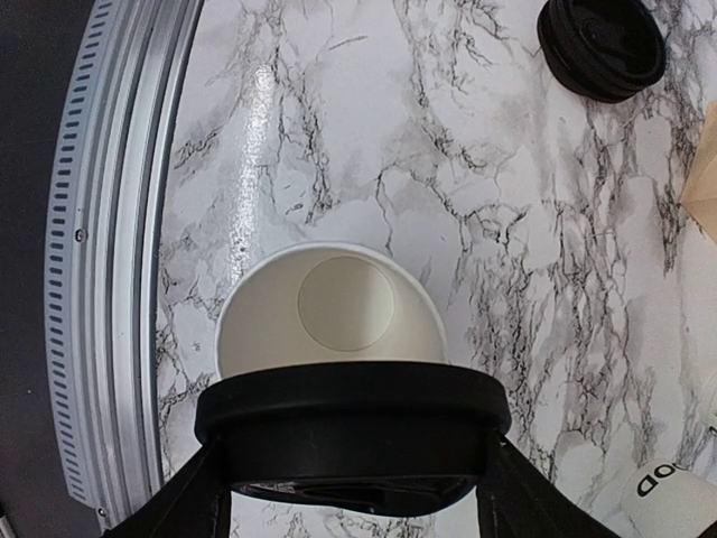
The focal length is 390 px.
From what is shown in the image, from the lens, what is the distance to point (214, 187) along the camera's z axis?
0.25 m

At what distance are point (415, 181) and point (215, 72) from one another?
165mm

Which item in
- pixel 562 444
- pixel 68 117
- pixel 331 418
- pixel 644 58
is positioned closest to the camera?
pixel 331 418

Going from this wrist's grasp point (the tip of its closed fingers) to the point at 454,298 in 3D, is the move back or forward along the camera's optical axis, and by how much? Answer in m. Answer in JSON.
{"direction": "forward", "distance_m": 0.149}

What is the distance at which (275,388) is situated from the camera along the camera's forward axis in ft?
0.23

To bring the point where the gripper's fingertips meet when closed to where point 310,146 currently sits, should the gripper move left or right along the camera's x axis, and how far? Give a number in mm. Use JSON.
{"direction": "left", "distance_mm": 26}

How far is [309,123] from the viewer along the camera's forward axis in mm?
245

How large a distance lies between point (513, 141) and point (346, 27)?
0.14 meters

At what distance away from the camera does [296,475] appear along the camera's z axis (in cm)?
6.9

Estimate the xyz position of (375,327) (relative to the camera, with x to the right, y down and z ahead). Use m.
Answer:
(0.015, 0.036, 0.222)

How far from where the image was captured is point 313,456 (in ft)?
0.23

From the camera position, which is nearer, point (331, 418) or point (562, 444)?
point (331, 418)

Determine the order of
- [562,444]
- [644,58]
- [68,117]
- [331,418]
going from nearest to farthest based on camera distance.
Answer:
[331,418], [644,58], [562,444], [68,117]

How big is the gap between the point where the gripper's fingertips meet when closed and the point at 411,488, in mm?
20

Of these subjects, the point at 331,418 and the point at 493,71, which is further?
the point at 493,71

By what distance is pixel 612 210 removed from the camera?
0.756ft

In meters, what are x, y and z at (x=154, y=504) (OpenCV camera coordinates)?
(-0.039, 0.048, 0.060)

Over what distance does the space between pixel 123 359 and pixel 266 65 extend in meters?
0.25

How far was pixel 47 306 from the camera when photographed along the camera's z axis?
0.27 meters

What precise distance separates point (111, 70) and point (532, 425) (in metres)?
0.44

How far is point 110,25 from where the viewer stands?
25.5 cm

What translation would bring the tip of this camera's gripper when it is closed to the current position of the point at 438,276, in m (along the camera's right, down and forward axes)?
(0.056, -0.045, 0.149)

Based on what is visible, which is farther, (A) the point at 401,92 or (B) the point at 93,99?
(B) the point at 93,99

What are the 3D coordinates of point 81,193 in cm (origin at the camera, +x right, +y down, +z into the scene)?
(-22.3, -6.1, 26.4)

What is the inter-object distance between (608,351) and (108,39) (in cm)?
48.4

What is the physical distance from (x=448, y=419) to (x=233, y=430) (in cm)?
4.6

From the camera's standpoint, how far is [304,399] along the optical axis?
0.07 m
